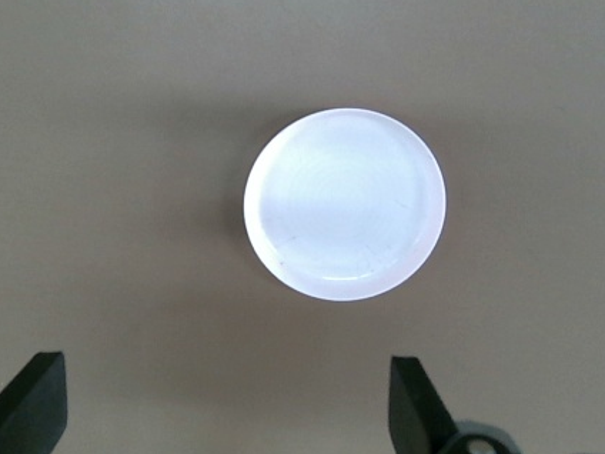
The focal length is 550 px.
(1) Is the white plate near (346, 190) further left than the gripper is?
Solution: Nope
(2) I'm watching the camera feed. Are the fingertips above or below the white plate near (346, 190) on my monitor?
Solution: Below
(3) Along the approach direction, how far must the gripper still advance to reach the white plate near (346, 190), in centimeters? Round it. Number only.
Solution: 36
